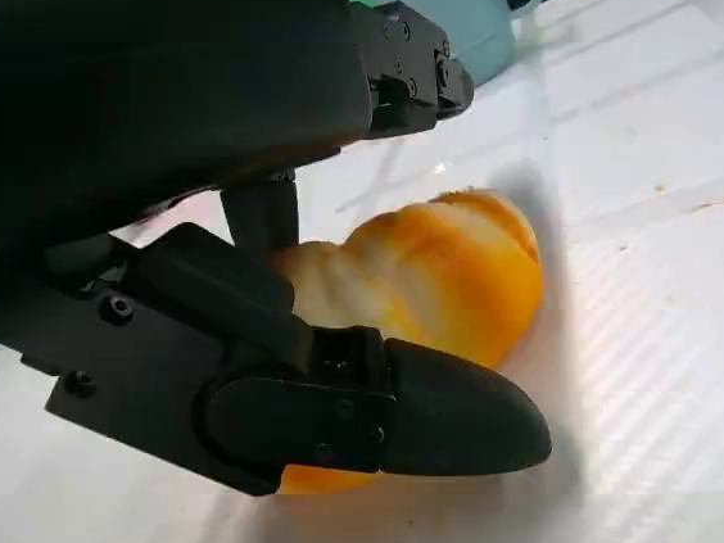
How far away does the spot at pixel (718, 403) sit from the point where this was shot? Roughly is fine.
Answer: 0.10 meters
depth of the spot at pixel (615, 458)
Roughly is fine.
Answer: 0.11 meters
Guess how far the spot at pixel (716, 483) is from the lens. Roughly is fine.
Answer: 0.09 meters
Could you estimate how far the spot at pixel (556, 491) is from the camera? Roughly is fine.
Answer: 0.11 meters
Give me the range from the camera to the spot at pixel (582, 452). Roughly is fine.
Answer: 0.11 meters
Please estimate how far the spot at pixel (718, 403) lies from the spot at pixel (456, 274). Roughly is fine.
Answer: 0.07 meters
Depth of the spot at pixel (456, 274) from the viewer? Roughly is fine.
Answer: 0.14 meters
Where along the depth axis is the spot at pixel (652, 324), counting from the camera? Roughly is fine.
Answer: 0.13 meters
